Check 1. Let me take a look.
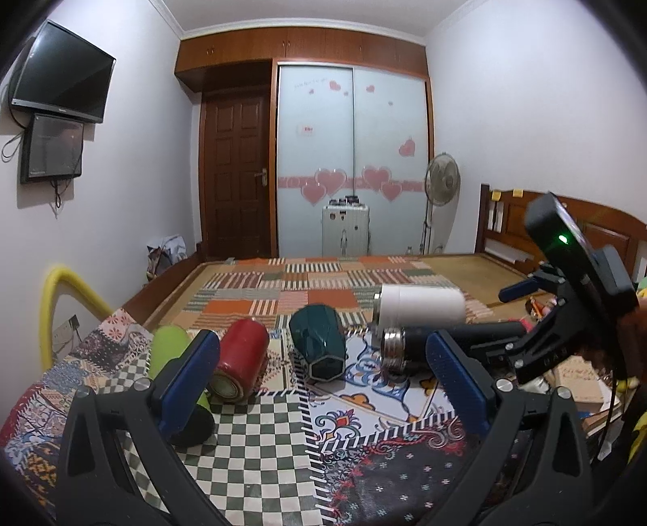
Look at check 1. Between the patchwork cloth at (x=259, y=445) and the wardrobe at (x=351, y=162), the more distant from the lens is the wardrobe.
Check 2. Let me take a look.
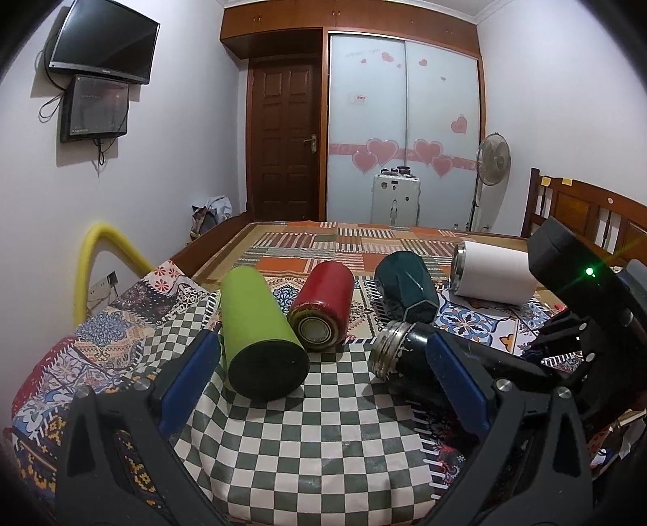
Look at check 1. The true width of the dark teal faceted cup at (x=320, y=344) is 6.2 cm.
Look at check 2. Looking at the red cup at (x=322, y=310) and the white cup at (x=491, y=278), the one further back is the white cup.
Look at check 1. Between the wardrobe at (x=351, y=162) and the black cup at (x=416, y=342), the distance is 209.5 cm.
